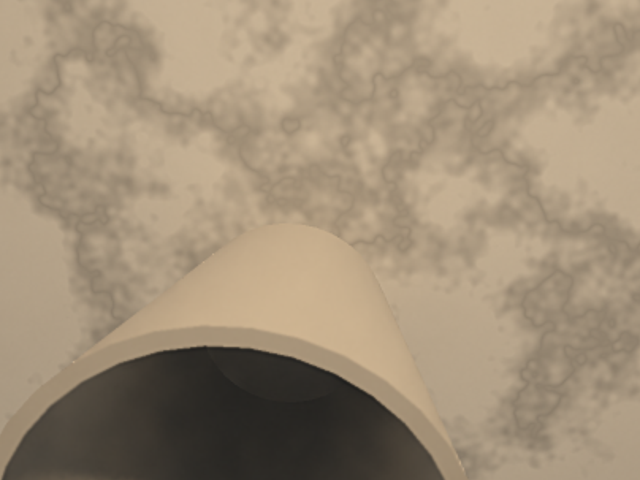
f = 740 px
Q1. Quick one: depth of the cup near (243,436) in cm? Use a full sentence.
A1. The distance from the camera to the cup near (243,436) is 20 centimeters.

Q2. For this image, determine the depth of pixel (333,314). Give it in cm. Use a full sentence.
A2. Along the camera's viewing axis, pixel (333,314) is 12 centimeters out.

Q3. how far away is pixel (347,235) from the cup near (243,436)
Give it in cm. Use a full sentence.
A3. The straight-line distance between the cup near (243,436) and pixel (347,235) is 6 centimeters.

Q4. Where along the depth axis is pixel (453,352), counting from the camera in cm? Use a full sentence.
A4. Pixel (453,352) sits 21 centimeters from the camera.

